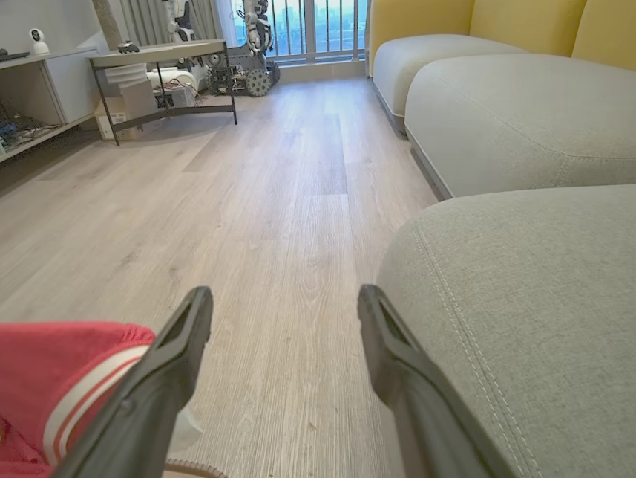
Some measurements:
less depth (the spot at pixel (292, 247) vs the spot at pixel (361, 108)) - the spot at pixel (292, 247)
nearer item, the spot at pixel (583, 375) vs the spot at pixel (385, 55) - the spot at pixel (583, 375)
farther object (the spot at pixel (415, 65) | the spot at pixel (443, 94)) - the spot at pixel (415, 65)
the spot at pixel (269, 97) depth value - 2.9 meters
